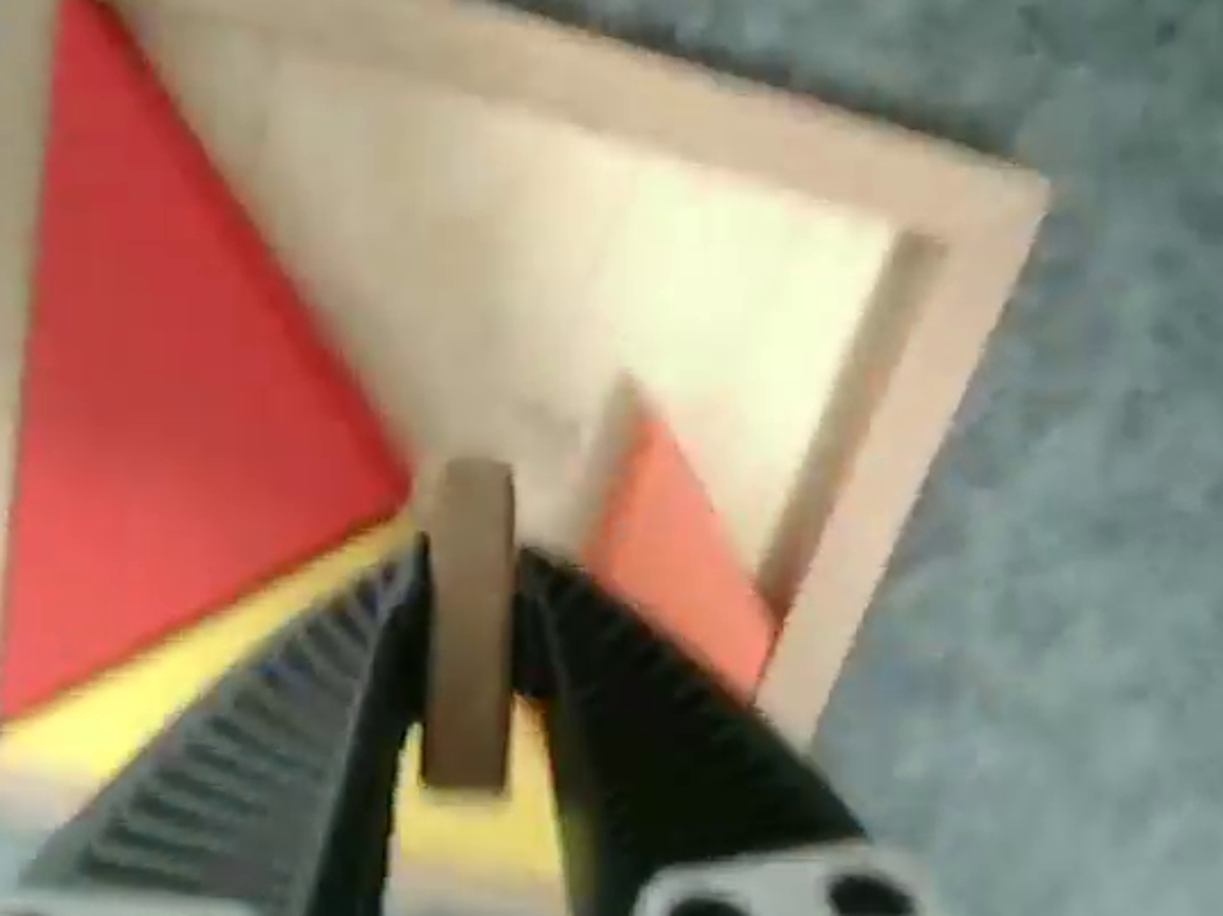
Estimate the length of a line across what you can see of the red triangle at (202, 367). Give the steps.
True size ~ 3.9 cm
Edges: (28, 351), (353, 381)
Apparent size = sqrt((353 - 28)**2 + (381 - 351)**2) = 326 px
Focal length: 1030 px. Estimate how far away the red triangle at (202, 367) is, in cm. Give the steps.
Distance from the camera = focal length * true size / apparent size = 1030 * 3.9 / 326 = 12.3 cm
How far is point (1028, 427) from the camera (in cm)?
13.7
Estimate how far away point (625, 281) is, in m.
0.127
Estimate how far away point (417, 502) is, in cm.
13.9
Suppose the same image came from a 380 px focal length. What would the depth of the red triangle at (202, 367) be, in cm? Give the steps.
Distance from the camera = focal length * true size / apparent size = 380 * 3.9 / 326 = 4.5 cm
